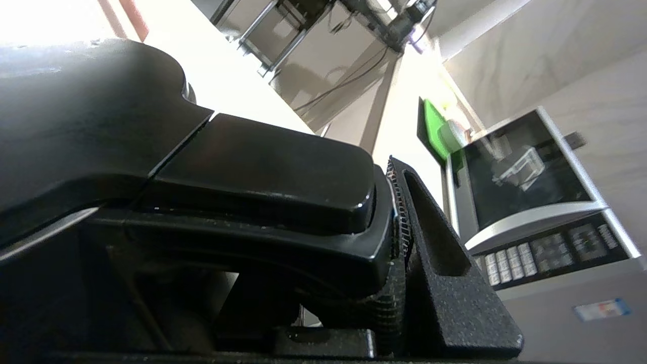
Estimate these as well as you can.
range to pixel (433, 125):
1.017 m
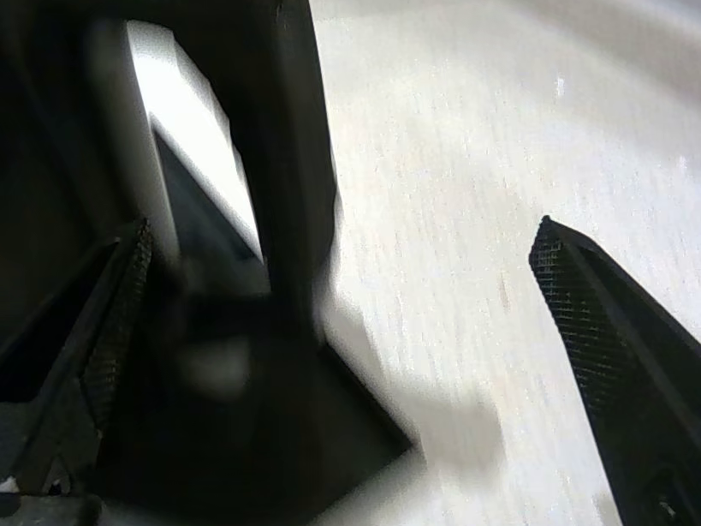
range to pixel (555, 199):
0.339 m
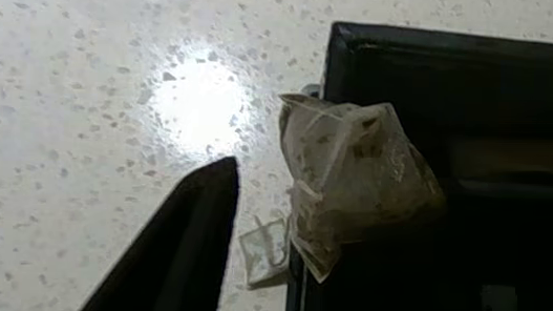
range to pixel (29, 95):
0.255 m
